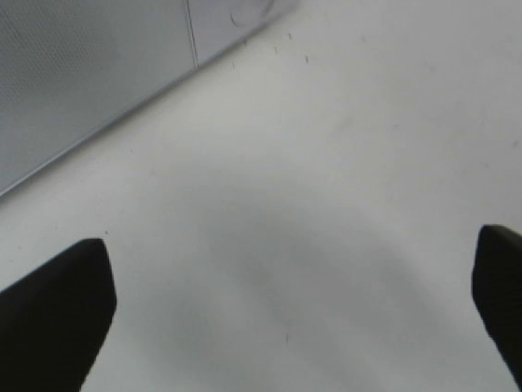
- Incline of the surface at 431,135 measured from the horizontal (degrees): 0
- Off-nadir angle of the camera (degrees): 23
